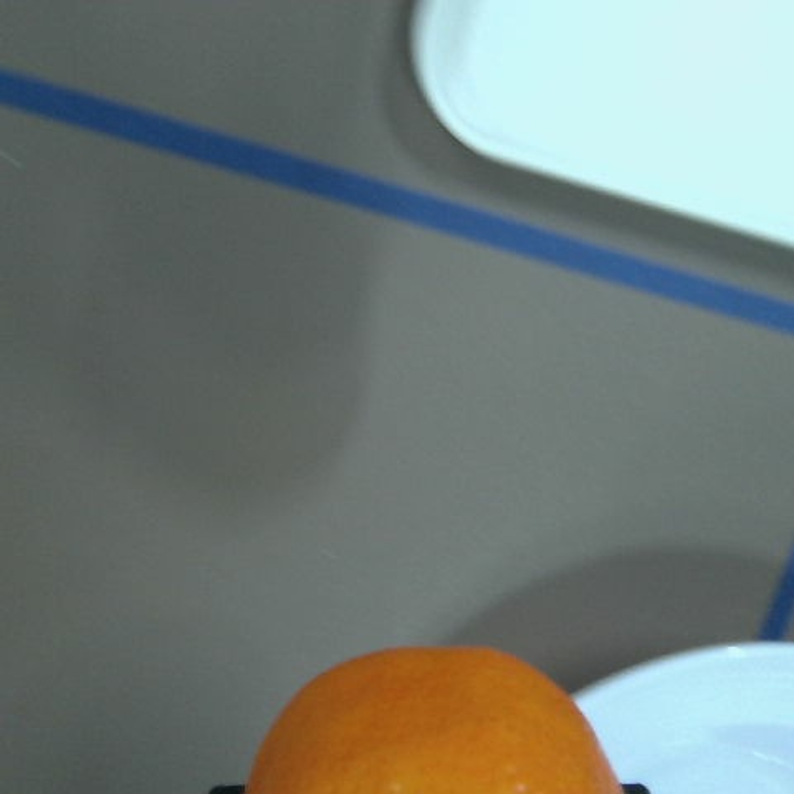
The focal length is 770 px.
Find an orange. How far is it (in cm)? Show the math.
Position in the image: (397, 720)
Opposite edges: (277, 720), (584, 720)
Span in the image = 584 - 277 = 307 px
Physical span: about 6.0 cm
Distance = focal length * physical span / span in the image = 770 * 6.0 / 307 = 15.0 cm
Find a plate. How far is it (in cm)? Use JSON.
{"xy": [765, 718], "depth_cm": 23.7}
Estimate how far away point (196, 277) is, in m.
0.232
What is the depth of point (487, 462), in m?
0.249
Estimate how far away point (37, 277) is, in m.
0.227
